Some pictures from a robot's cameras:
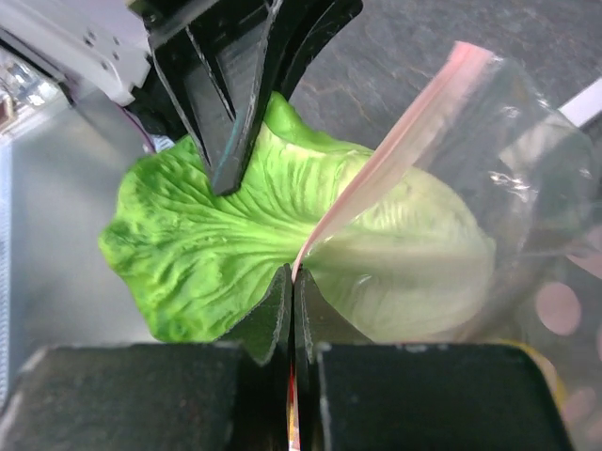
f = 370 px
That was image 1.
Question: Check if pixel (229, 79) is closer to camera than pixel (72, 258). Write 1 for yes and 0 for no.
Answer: 1

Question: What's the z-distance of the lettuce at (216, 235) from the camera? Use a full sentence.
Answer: The z-distance from the camera to the lettuce at (216, 235) is 6.6 inches.

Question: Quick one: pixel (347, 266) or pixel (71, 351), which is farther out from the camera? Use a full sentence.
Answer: Depth comparison of pixel (71, 351) and pixel (347, 266): the farther is pixel (347, 266).

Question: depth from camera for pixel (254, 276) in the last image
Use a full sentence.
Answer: The distance from the camera to pixel (254, 276) in the last image comes out to 6.4 inches.

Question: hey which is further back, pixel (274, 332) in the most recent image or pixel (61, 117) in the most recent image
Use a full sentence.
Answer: Checking pixel (274, 332) in the most recent image against pixel (61, 117) in the most recent image, the farther from the camera turns out to be pixel (61, 117) in the most recent image.

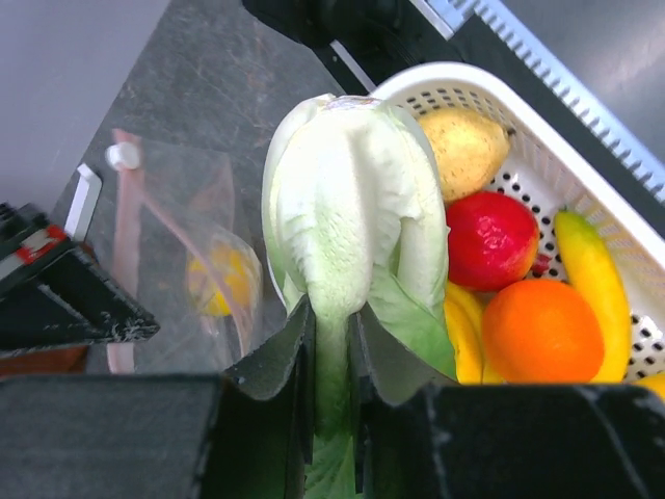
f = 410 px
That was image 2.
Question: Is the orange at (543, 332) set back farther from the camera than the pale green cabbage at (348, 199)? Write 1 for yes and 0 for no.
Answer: 1

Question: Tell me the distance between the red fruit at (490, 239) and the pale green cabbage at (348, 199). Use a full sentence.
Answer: The distance from the red fruit at (490, 239) to the pale green cabbage at (348, 199) is 7.4 inches.

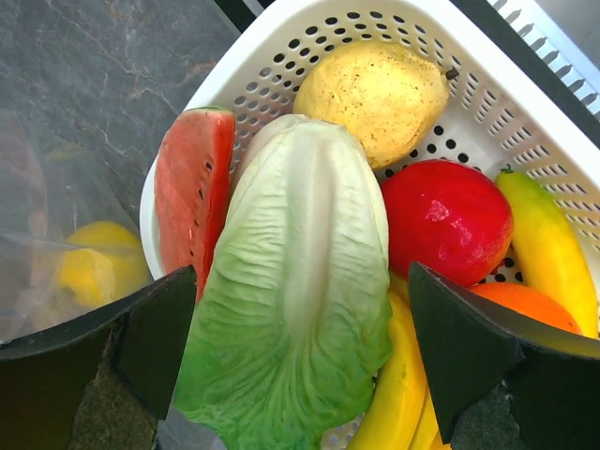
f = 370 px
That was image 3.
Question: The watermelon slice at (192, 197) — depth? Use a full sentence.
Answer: The watermelon slice at (192, 197) has a depth from the camera of 8.0 inches.

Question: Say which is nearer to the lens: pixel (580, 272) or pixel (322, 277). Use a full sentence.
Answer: Comparing pixel (580, 272) and pixel (322, 277), the smaller distance from the camera belongs to pixel (322, 277).

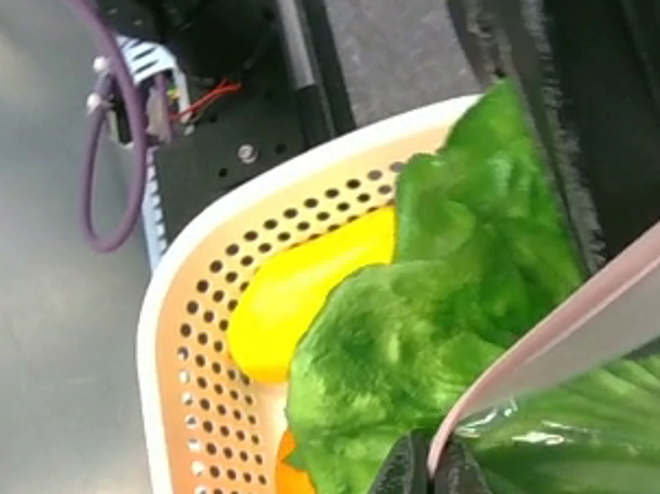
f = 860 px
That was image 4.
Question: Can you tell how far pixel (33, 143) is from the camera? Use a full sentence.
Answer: From the viewpoint of this photo, pixel (33, 143) is 24.7 inches away.

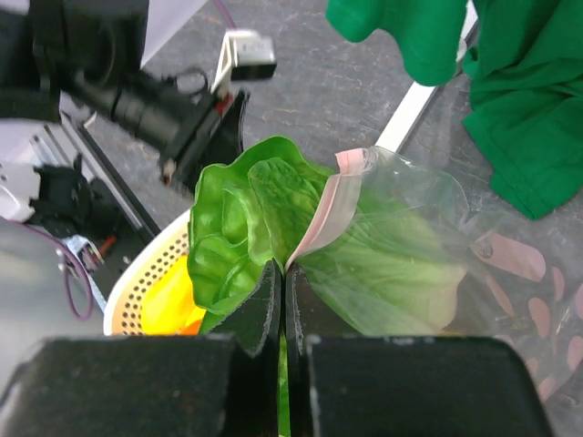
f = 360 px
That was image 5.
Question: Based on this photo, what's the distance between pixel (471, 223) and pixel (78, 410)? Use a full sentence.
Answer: The vector from pixel (471, 223) to pixel (78, 410) has a length of 18.3 inches.

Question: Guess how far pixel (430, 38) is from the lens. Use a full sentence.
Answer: Pixel (430, 38) is at a depth of 9.7 inches.

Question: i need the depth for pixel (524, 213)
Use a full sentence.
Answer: The distance from the camera to pixel (524, 213) is 16.2 inches.

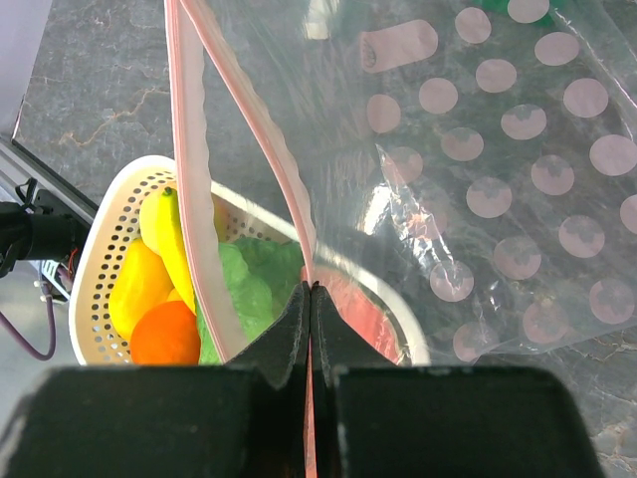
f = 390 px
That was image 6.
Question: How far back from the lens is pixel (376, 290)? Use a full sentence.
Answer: The distance from the camera to pixel (376, 290) is 10.3 inches.

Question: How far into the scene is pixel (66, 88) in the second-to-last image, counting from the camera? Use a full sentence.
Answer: The camera is separated from pixel (66, 88) in the second-to-last image by 11.2 inches.

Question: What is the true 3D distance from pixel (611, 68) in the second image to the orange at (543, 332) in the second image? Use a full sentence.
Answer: A string stretched from pixel (611, 68) in the second image to the orange at (543, 332) in the second image would measure 8.2 inches.

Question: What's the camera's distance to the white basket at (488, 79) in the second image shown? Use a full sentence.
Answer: The white basket at (488, 79) in the second image shown sits 10.2 inches from the camera.

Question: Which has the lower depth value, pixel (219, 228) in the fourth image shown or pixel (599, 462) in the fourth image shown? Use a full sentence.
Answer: Looking at pixel (219, 228) in the fourth image shown and pixel (599, 462) in the fourth image shown, what sits nearer the lens is pixel (599, 462) in the fourth image shown.

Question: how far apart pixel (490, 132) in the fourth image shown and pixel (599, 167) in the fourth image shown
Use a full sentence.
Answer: Going straight from pixel (490, 132) in the fourth image shown to pixel (599, 167) in the fourth image shown covers 1.1 inches.

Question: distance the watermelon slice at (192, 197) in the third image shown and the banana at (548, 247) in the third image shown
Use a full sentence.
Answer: The direct distance between the watermelon slice at (192, 197) in the third image shown and the banana at (548, 247) in the third image shown works out to 7.7 inches.

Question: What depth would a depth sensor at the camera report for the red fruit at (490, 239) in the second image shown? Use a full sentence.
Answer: The photo places the red fruit at (490, 239) in the second image shown at a depth of 11.1 inches.

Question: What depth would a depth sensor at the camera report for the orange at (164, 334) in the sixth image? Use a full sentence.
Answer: The orange at (164, 334) in the sixth image lies at roughly 13.4 inches from the camera.

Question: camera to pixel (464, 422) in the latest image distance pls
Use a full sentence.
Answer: The depth at pixel (464, 422) in the latest image is 1.2 inches.

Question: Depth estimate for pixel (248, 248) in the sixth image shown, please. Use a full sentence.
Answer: From the lens, pixel (248, 248) in the sixth image shown is about 10.3 inches away.

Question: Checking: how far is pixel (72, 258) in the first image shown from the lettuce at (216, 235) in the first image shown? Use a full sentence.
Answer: As the crow flies, pixel (72, 258) in the first image shown to the lettuce at (216, 235) in the first image shown is 22.1 inches.

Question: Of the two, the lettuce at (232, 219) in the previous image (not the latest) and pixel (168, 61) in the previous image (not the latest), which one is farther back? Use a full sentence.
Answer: Out of the lettuce at (232, 219) in the previous image (not the latest) and pixel (168, 61) in the previous image (not the latest), the one further from the camera is pixel (168, 61) in the previous image (not the latest).

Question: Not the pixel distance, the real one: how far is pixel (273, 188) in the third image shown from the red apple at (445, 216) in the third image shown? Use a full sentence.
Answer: distance from pixel (273, 188) in the third image shown to the red apple at (445, 216) in the third image shown is roughly 3.5 inches

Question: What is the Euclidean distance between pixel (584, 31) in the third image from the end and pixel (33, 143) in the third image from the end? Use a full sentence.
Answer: A string stretched from pixel (584, 31) in the third image from the end to pixel (33, 143) in the third image from the end would measure 21.2 inches.

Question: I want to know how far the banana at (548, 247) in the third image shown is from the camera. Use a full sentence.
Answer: From the look of it, the banana at (548, 247) in the third image shown is 7.8 inches from the camera.

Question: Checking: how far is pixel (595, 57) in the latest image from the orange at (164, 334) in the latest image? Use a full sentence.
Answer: Measured in 3D, the distance from pixel (595, 57) in the latest image to the orange at (164, 334) in the latest image is 16.0 inches.

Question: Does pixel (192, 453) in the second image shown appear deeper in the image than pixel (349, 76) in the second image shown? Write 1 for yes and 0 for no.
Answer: 0

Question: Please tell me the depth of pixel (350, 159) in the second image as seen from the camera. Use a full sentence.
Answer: Pixel (350, 159) in the second image is at a depth of 4.9 inches.

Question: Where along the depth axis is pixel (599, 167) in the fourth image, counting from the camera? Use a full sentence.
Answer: Relative to the camera, pixel (599, 167) in the fourth image sits at a depth of 5.9 inches.

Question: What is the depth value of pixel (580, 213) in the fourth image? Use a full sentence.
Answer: The distance between the lens and pixel (580, 213) in the fourth image is 5.9 inches.

